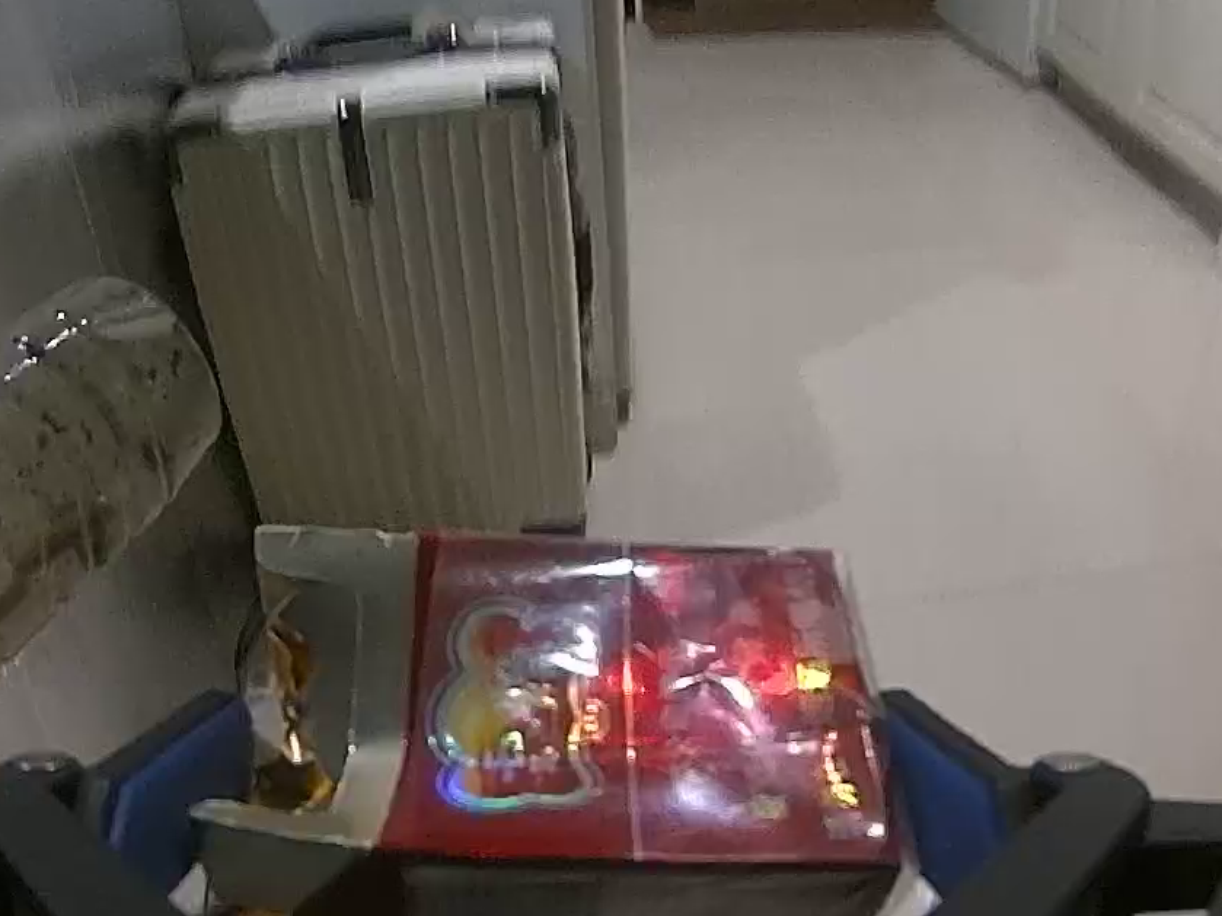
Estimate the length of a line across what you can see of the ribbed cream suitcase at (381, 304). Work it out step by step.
Real size ≈ 34.1 cm
Edges: (207, 324), (579, 283)
Apparent size = √((579 - 207)² + (324 - 283)²) = 374 px
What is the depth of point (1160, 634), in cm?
100.4
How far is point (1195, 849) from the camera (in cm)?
7.8
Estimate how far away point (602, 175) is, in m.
1.107
